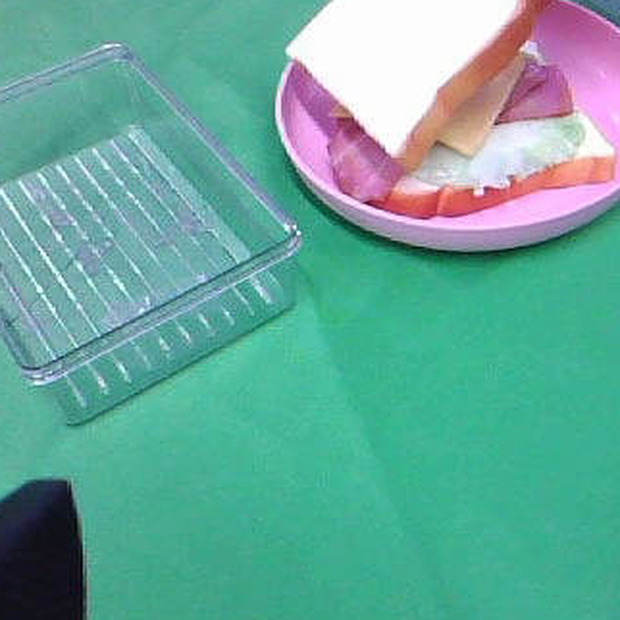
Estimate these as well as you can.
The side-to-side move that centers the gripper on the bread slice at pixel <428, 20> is 0.032 meters to the right.
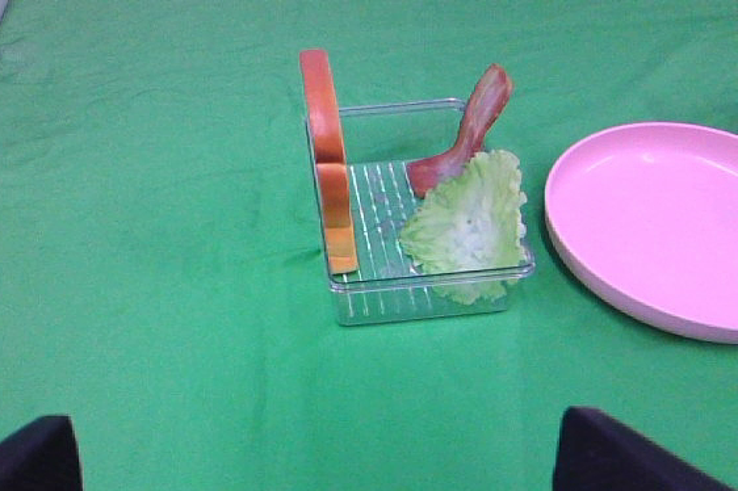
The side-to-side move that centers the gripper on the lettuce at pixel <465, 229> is 0.116 meters to the right.
